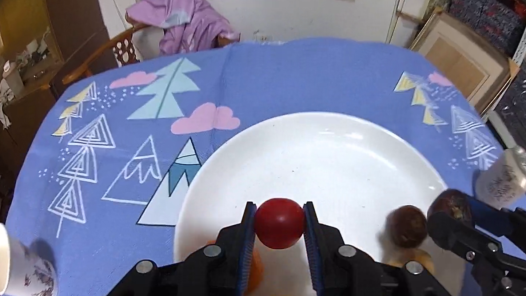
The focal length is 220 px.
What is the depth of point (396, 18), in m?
1.05
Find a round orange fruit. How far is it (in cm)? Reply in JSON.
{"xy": [257, 268], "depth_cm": 13.4}
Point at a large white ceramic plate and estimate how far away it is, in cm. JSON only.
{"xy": [339, 147], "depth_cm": 23.2}
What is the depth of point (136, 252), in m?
0.16
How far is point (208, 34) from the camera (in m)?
0.67
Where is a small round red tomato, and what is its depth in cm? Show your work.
Location: (279, 222)
Opposite edges: (279, 197), (279, 249)
Span in pixels = 249 - 197 = 52 px
Physical span: about 2.9 cm
Distance from the camera = focal length * physical span / span in pixels = 220 * 2.9 / 52 = 12.3 cm
